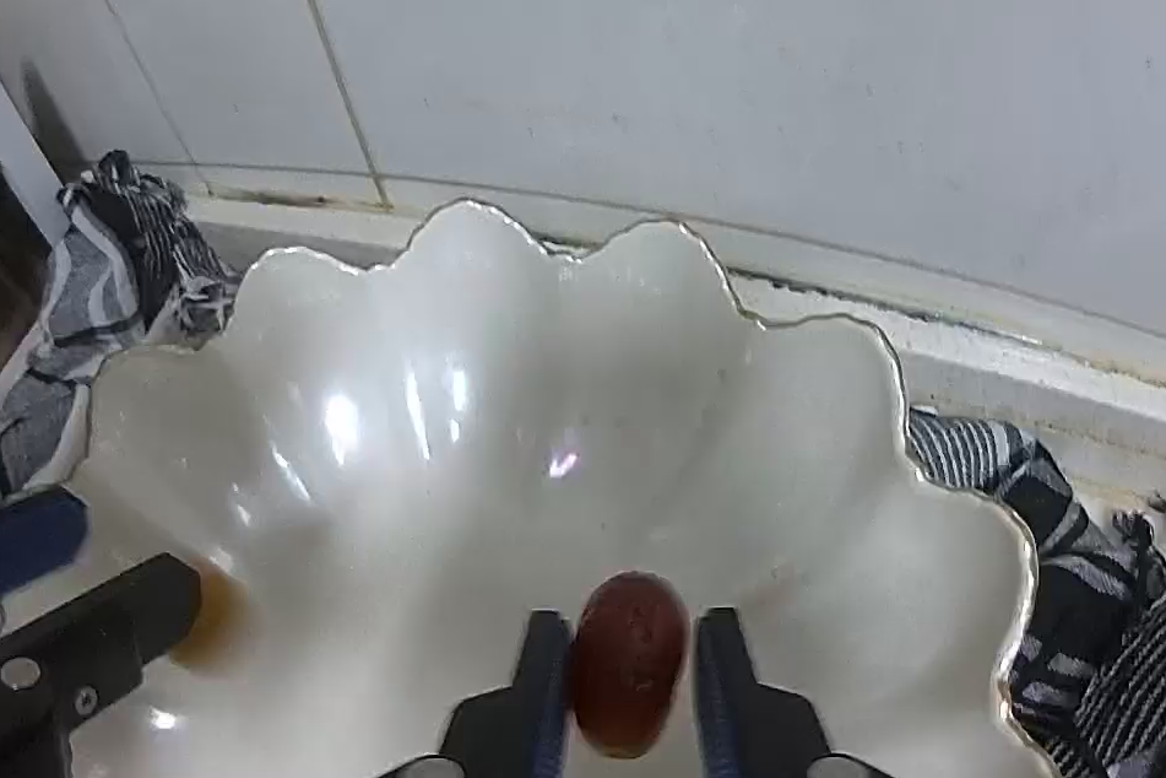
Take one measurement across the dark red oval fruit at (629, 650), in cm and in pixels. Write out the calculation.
True span ≈ 3.1 cm
Opposite edges: (608, 756), (645, 573)
Span in the image = √((645 - 608)² + (756 - 573)²) = 187 px
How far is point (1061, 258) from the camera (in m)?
0.182
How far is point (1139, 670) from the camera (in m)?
0.161
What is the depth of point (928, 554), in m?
0.167
